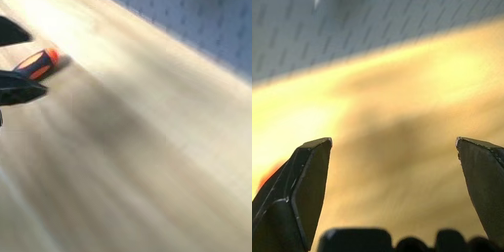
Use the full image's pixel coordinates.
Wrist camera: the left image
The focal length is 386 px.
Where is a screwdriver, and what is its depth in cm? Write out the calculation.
Position in the image: (37, 60)
Opposite edges: (31, 54), (46, 75)
Size in the image = sqrt((46 - 31)**2 + (75 - 54)**2) = 26 px
True size ~ 3.0 cm
Depth = focal length * true size / size in the image = 386 * 3.0 / 26 = 44.5 cm
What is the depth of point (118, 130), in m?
0.373
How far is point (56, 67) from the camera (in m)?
0.452
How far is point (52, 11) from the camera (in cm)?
52.9
